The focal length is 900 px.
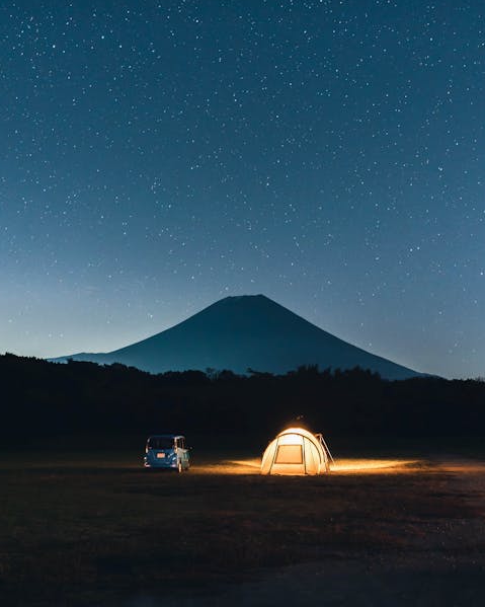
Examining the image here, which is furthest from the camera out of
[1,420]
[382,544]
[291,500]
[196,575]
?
[1,420]

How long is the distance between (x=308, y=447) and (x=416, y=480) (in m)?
5.31

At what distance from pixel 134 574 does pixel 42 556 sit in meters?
2.04

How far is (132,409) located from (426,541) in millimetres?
60114

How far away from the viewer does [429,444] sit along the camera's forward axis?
60733mm

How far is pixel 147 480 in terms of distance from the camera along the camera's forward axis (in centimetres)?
2884

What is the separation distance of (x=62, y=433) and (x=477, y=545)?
5688cm

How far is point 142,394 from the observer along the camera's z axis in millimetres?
76177

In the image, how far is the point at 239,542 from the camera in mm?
13749

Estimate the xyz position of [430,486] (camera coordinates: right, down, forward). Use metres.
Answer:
(5.43, 5.29, 25.80)

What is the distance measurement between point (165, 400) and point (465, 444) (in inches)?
1028

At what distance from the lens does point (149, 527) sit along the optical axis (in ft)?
52.3

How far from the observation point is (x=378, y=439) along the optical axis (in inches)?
2620

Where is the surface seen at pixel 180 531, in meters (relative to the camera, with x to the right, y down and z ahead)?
(-1.05, 3.88, 15.26)

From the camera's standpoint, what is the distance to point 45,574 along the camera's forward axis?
11085 mm

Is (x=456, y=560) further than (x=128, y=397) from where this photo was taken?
No

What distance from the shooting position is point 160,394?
251 ft

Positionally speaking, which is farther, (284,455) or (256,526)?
(284,455)

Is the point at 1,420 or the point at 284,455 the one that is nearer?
the point at 284,455

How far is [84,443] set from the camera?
6196cm

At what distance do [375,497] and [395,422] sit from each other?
5166 cm

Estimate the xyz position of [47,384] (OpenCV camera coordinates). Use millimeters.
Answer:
(-16724, 6940, 76704)

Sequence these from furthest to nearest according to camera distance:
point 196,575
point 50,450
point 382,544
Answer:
point 50,450 > point 382,544 > point 196,575
